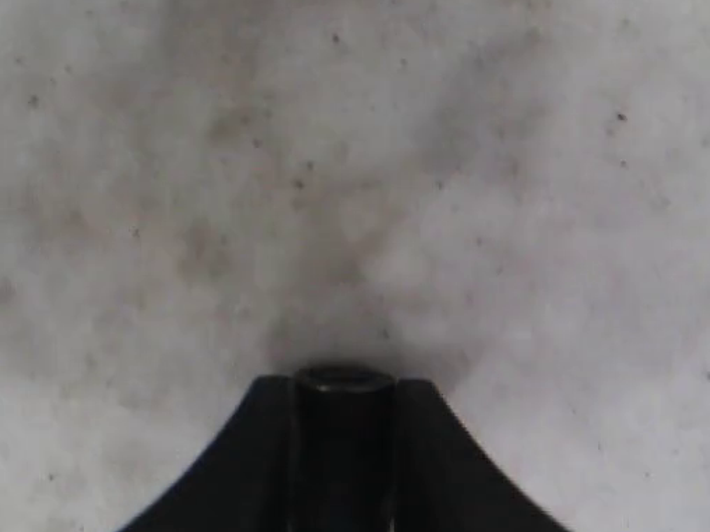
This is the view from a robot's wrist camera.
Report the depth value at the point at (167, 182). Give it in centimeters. 11.1 centimetres
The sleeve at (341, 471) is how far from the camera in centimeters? 11.1 centimetres
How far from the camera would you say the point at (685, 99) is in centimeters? 11.9 centimetres
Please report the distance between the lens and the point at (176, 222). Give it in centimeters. 11.4 centimetres
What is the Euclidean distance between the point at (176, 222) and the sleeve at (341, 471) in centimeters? 4.8 centimetres
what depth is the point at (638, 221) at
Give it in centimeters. 12.6 centimetres
